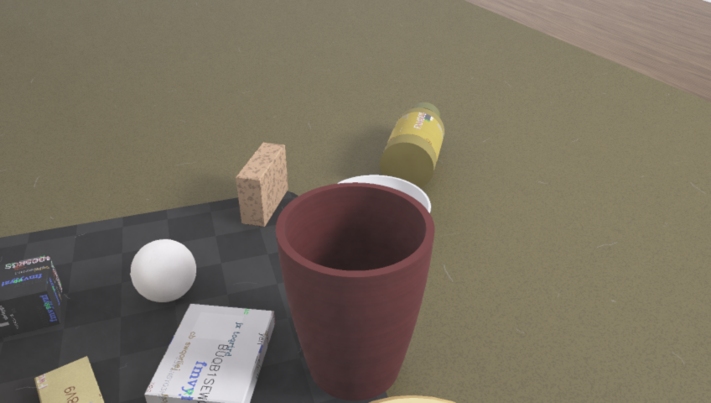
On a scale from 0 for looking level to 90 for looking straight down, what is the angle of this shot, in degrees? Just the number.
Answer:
34
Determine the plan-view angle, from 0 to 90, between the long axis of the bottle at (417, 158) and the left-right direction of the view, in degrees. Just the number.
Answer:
75
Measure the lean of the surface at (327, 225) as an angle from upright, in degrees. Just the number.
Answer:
4
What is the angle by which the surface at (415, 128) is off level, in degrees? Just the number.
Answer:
3
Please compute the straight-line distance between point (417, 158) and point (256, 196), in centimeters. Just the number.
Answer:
13.6
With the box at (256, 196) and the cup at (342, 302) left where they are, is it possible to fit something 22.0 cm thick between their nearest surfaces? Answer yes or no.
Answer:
No.
